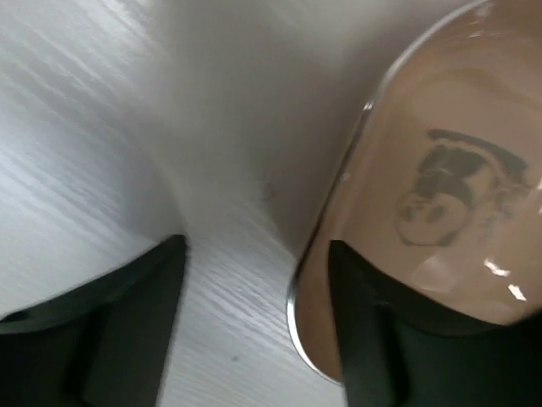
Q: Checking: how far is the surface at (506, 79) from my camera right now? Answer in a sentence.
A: It's roughly 13.9 cm from the lens.
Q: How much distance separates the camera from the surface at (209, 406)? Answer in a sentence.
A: It's roughly 19.6 cm from the lens.
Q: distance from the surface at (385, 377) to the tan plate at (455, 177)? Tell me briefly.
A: Looks like 10.4 cm.
